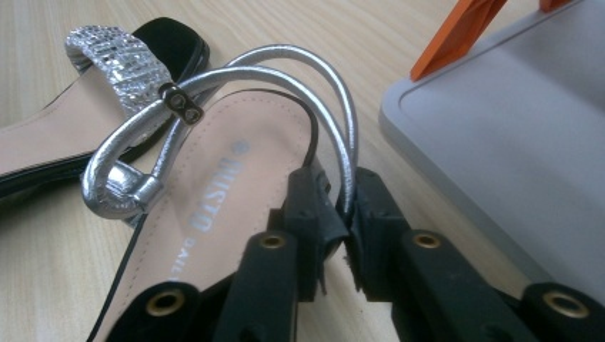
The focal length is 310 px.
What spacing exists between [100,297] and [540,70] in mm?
257

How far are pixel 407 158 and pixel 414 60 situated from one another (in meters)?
0.075

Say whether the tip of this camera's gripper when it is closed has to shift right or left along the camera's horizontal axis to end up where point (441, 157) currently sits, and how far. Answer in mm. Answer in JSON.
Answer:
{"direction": "right", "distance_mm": 60}

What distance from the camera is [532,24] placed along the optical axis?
0.195 metres

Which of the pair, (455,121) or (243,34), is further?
(243,34)

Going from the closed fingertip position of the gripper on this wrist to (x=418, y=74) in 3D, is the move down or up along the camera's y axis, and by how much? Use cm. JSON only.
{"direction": "up", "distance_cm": 6.1}

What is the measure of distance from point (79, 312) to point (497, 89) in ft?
0.779

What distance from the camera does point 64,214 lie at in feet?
0.541

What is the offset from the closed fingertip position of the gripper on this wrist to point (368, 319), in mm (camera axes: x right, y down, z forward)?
(18, 53, 10)

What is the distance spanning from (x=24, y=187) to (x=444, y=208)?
0.205m

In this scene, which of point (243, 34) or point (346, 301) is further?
point (243, 34)

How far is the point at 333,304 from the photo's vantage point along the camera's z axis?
0.127 metres

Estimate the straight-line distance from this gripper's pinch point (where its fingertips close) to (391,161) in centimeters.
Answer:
6.1

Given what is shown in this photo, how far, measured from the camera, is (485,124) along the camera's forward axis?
16.1 centimetres

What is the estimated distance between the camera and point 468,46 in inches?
7.14

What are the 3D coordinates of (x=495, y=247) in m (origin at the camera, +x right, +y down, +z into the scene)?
(0.082, 0.033, 0.131)

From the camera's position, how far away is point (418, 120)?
16.6cm

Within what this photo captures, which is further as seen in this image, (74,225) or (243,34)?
(243,34)

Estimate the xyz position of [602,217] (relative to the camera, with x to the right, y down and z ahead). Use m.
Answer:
(0.127, 0.020, 0.131)

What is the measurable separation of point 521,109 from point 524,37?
0.197ft

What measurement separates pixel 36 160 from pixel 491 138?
0.234 m

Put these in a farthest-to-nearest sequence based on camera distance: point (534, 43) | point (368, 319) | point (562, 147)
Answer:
1. point (534, 43)
2. point (562, 147)
3. point (368, 319)

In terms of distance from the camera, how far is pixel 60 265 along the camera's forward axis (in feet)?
0.492

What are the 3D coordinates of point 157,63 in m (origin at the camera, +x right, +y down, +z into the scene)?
(-0.078, -0.058, 0.167)

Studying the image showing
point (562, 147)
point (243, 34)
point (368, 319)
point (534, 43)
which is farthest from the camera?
point (243, 34)

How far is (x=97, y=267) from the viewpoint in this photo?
0.483 ft

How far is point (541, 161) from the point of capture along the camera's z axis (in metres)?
0.147
